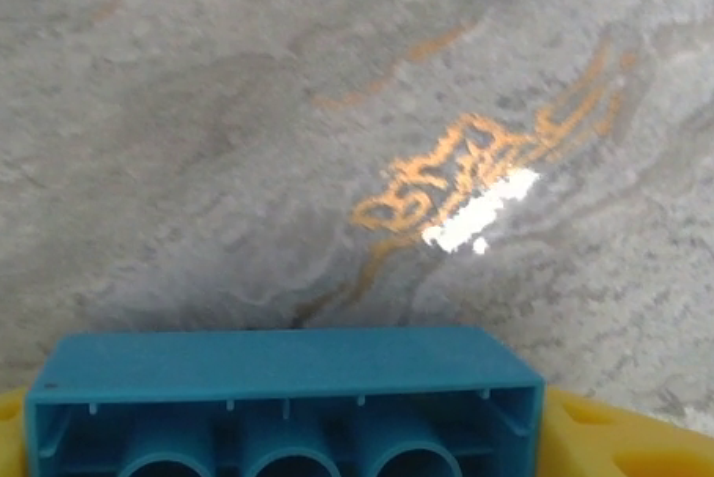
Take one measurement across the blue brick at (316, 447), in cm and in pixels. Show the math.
Actual size ≈ 6.3 cm
Edges: (29, 447), (535, 447)
Apparent size = 535 - 29 = 506 px
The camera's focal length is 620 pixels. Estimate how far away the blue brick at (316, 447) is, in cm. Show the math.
Distance = focal length · actual size / apparent size = 620 · 6.3 / 506 = 7.7 cm
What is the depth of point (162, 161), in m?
0.09
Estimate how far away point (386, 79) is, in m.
0.10
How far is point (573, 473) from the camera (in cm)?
7.1
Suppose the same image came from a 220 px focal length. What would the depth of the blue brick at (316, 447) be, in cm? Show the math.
Distance = focal length · actual size / apparent size = 220 · 6.3 / 506 = 2.7 cm
